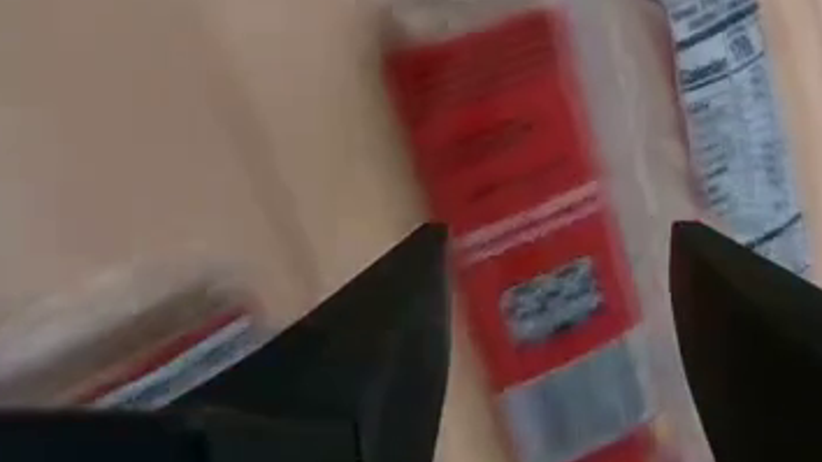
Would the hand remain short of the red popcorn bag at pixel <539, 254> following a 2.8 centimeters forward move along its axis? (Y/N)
Y
